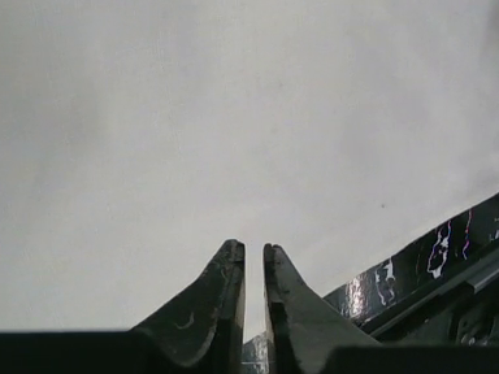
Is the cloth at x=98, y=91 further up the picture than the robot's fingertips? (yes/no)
yes
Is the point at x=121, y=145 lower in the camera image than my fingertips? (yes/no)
no
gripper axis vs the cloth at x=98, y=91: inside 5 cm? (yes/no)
no
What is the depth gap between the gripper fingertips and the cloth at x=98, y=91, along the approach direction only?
about 78 mm
